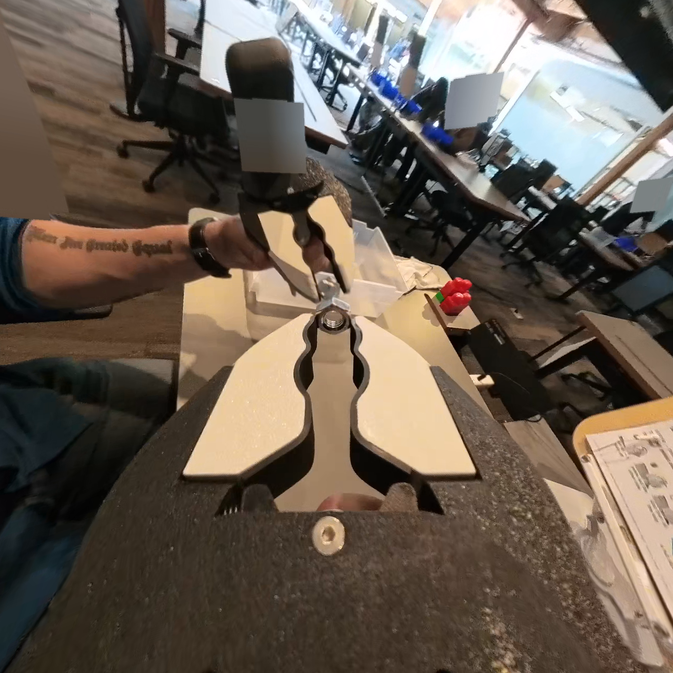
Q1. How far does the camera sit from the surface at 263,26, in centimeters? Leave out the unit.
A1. 269.7

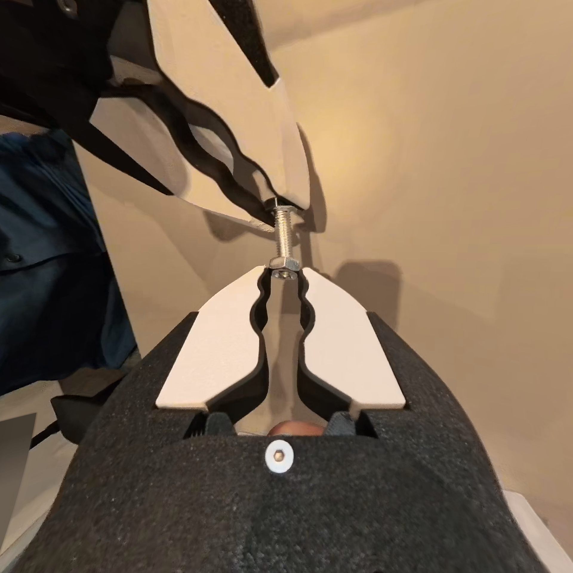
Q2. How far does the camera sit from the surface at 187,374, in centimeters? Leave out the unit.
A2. 7.1

